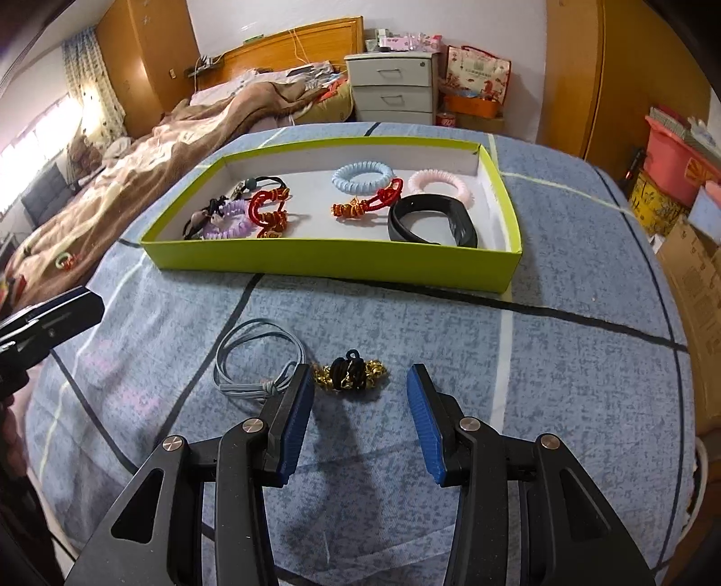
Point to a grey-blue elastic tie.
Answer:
[253, 355]

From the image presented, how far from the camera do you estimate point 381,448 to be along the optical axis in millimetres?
108

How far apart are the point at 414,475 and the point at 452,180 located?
0.218m

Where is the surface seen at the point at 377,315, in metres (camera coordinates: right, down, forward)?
(0.010, 0.007, 0.148)

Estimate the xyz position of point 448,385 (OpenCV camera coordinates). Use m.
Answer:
(0.042, 0.039, 0.121)

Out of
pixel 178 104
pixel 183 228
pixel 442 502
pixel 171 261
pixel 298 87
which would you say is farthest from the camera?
pixel 178 104

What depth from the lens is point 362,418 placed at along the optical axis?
11.7 centimetres

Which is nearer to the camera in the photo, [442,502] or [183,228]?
[442,502]

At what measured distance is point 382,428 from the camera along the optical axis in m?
0.113

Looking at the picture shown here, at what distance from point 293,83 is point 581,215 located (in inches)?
55.61

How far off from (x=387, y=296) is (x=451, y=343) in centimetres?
4.4

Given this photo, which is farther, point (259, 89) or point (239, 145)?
point (259, 89)

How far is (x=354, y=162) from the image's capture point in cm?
24.4

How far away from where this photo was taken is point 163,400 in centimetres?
12.5

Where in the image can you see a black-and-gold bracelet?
(352, 376)

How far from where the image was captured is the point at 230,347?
0.145 m

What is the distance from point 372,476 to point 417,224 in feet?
0.519

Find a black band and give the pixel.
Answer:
[432,221]

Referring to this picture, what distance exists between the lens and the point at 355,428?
0.114 m

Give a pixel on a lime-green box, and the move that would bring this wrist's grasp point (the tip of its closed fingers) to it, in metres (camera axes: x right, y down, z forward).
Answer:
(333,259), offset (-0.015, -0.060, 0.021)

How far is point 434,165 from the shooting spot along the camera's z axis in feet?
0.753
